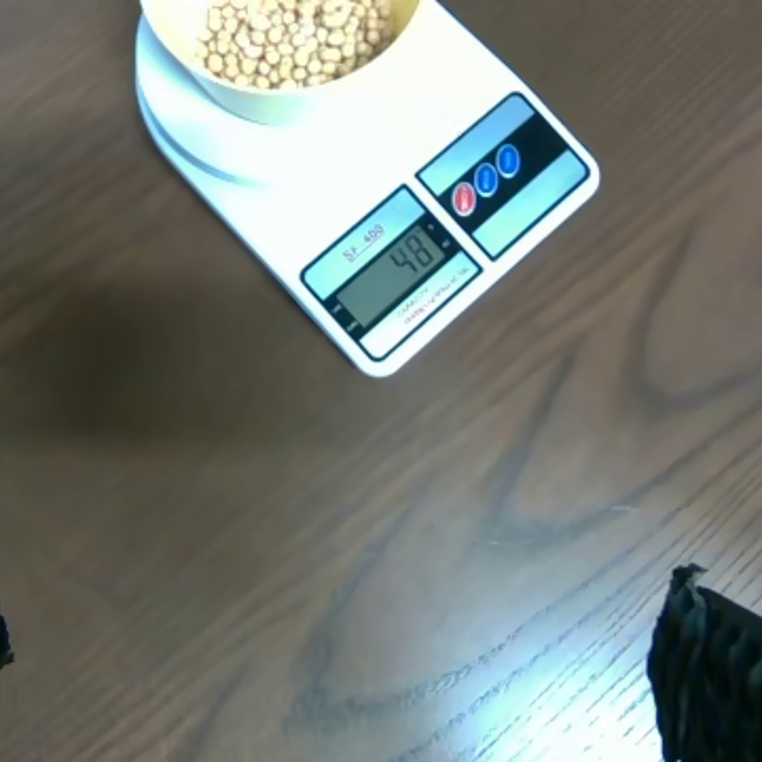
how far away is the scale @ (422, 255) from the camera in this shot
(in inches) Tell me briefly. Maybe 12.6 inches.
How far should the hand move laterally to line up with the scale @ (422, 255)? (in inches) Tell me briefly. About 1.7 inches right.
